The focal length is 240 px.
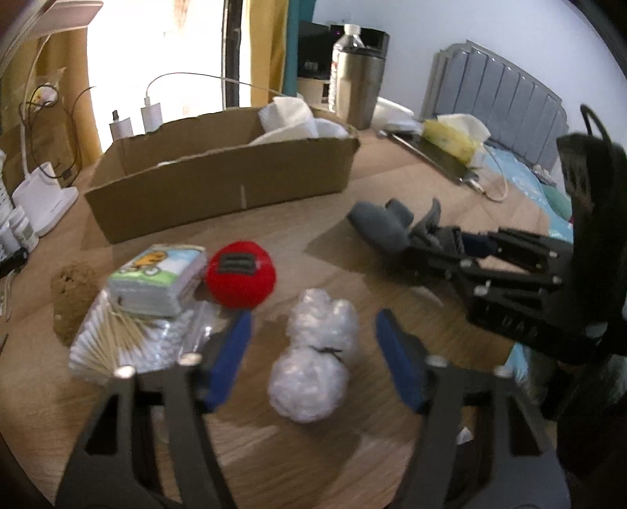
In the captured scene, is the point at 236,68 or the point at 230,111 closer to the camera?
the point at 230,111

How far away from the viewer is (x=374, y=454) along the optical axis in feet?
0.309

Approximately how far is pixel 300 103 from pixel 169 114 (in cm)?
181.6

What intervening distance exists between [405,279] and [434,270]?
0.146ft

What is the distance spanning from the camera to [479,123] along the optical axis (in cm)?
30.7

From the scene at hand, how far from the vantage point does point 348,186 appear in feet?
0.867

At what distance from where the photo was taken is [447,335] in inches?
5.80

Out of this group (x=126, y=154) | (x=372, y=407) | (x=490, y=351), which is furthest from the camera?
(x=126, y=154)

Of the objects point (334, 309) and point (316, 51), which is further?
point (316, 51)

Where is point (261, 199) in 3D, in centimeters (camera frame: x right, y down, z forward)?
(-4.7, -5.1, 21.9)

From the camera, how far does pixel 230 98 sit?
41.24 inches

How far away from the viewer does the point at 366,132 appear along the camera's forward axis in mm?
405

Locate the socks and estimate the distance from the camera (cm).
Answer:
(376,227), 16.4 cm

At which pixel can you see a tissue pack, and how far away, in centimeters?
[156,278], 10.6 centimeters

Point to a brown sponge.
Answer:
[72, 297]

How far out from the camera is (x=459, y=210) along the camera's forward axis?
25.7 cm

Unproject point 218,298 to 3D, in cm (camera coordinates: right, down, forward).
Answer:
(-5.7, 2.8, 13.7)

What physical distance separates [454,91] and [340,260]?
7.155 ft

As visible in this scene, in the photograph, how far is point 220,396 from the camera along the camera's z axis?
0.066 metres

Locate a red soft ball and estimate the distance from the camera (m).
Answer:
(241, 274), 0.140 m

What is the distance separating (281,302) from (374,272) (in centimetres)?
7.5
